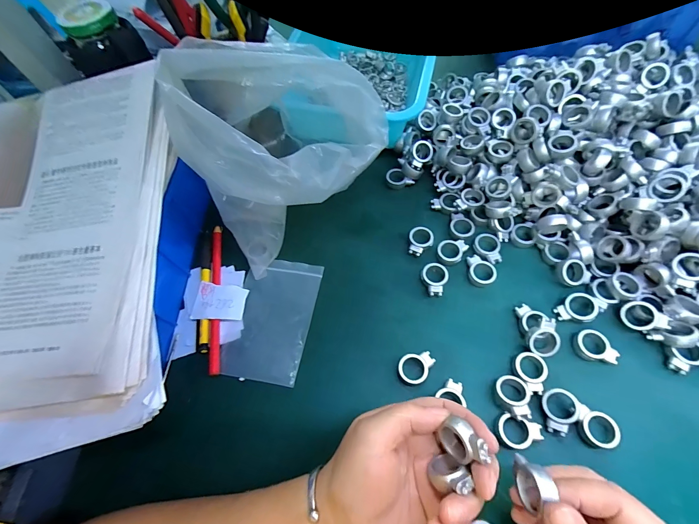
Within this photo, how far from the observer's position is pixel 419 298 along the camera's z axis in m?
0.321

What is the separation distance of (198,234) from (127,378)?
19.4 centimetres

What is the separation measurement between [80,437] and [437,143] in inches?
16.61

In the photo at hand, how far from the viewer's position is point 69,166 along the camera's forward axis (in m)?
0.263

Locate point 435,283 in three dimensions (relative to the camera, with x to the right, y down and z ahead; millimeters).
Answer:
(87, 21, 317)

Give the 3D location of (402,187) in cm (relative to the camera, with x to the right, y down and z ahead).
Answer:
(6.5, -9.1, 38.7)

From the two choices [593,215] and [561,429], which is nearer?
[561,429]

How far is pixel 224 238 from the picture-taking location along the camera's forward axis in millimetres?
364

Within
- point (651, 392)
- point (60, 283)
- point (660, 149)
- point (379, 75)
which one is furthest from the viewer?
point (379, 75)

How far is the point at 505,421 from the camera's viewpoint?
257 mm

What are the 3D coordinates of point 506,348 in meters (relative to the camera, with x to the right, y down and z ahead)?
(0.144, 0.080, 0.290)

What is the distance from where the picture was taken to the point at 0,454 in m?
0.197

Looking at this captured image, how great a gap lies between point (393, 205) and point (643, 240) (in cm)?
24.2

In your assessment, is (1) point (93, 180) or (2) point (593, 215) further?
(2) point (593, 215)

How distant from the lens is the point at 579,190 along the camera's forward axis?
321 mm

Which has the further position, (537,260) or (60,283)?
(537,260)

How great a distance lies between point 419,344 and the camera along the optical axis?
0.296 meters

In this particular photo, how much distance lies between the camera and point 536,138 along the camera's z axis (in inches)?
12.82

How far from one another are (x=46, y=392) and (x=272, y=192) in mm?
198

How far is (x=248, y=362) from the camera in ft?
0.976

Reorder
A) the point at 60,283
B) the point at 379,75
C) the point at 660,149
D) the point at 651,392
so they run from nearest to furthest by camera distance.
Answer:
the point at 60,283
the point at 651,392
the point at 660,149
the point at 379,75

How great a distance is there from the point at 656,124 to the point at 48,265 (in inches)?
22.98

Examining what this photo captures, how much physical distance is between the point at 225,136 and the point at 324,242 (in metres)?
0.152
